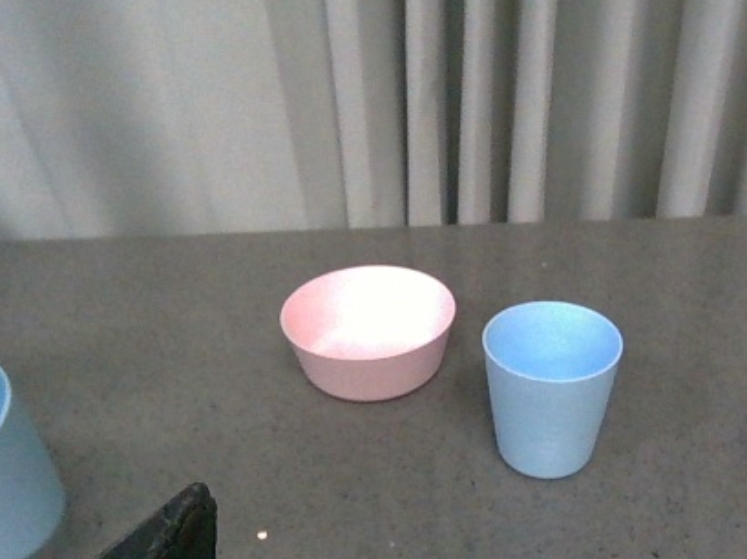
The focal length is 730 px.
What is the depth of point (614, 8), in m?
0.623
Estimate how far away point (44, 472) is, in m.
0.357
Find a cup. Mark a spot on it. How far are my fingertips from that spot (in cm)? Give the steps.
Where the fingertips would meet: pixel (510, 501), depth ~ 10.0 cm
Cup: pixel (552, 351), depth ~ 44.7 cm
Ahead = object depth - fingertip depth = 44.7 - 10.0 = 34.7 cm
Right of the fingertips ~ 5.3 cm
Down from the fingertips ~ -1.4 cm
Distance = sqrt(ahead**2 + right**2 + down**2) = sqrt(34.7**2 + 5.3**2 + (-1.4)**2) = 35.1 cm
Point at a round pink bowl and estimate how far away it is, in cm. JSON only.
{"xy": [366, 327], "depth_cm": 56.0}
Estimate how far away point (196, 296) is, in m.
0.619
